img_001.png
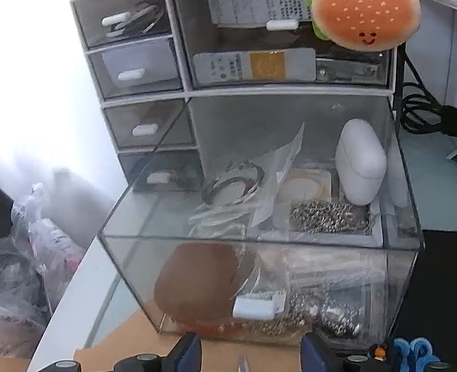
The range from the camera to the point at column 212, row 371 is 193 mm.
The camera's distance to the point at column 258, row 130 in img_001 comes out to 282 mm.
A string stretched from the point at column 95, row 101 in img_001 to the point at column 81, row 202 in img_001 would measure 203 mm.
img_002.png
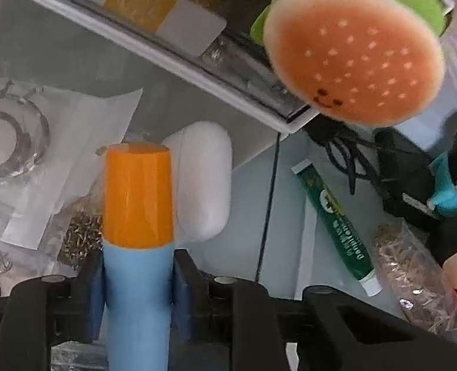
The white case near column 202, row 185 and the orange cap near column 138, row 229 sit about 77 mm from each other.
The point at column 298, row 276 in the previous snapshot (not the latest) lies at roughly 155 mm from the camera.
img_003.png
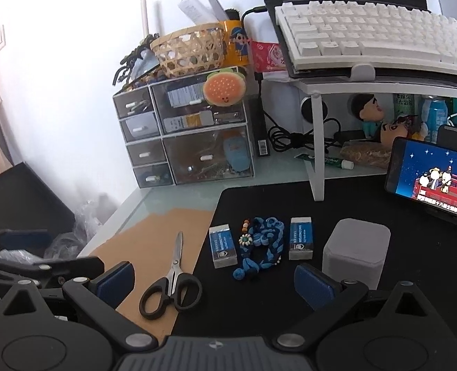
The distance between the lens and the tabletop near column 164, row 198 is 431 mm.
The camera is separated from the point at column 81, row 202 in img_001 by 608 mm.
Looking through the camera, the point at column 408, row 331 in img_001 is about 189 mm away.
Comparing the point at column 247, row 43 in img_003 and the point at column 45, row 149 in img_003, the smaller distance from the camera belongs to the point at column 247, row 43 in img_003.
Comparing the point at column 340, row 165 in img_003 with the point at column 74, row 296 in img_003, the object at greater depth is the point at column 340, row 165 in img_003.
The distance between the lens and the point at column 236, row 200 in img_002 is 285 mm.
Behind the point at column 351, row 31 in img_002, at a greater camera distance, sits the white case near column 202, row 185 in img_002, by 80 mm.
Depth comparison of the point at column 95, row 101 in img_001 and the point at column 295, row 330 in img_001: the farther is the point at column 95, row 101 in img_001.
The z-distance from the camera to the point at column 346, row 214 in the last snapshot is 291 mm.
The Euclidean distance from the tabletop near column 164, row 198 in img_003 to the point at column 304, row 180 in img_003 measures 233 mm.
